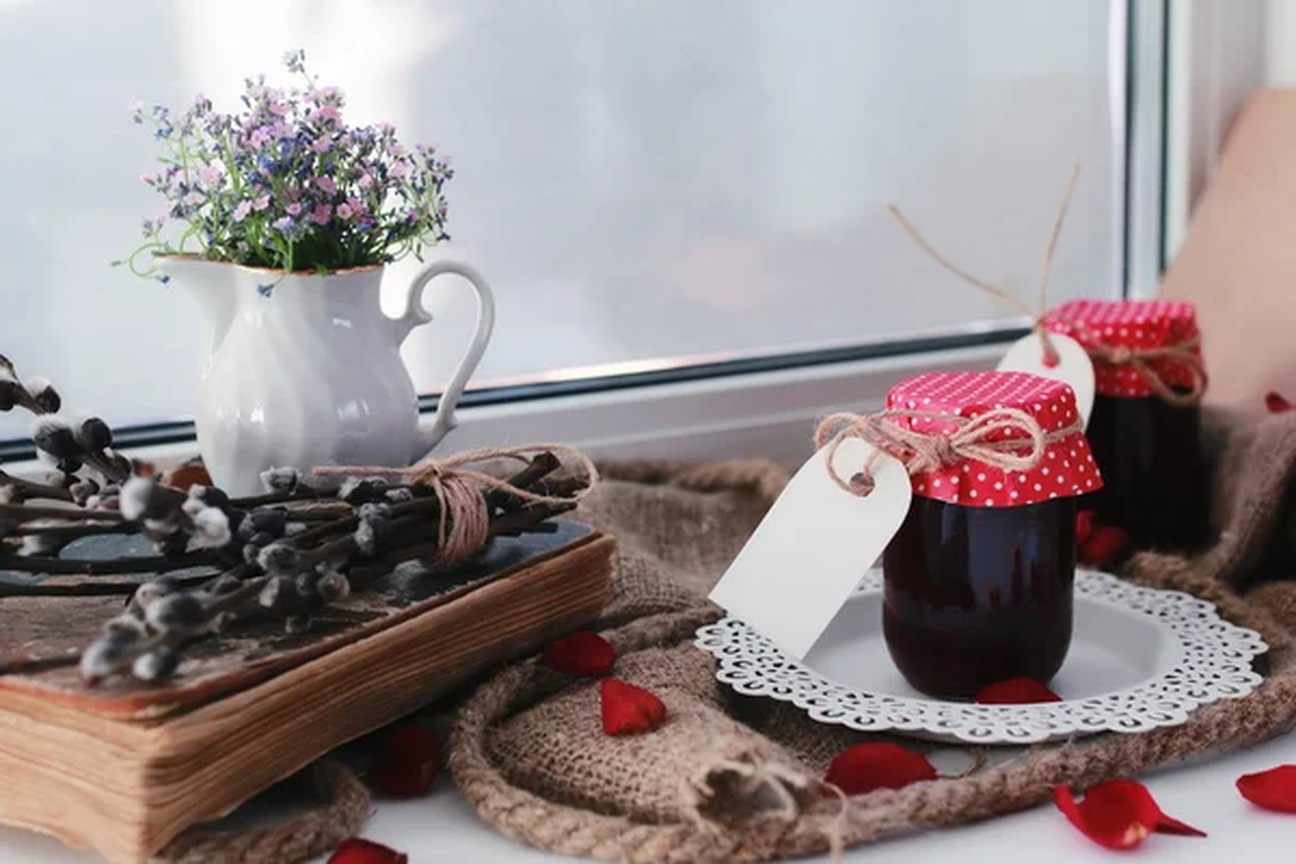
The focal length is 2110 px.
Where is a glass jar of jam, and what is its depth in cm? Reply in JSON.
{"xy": [988, 536], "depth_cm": 77.0}
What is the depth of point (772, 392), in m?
1.067
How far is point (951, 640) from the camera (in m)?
0.782
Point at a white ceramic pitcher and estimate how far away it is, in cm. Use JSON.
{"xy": [312, 370], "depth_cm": 82.0}
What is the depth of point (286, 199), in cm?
80.2
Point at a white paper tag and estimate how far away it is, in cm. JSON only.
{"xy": [815, 547], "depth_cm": 79.4}
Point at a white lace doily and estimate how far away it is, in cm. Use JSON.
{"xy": [1141, 705], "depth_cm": 75.1}
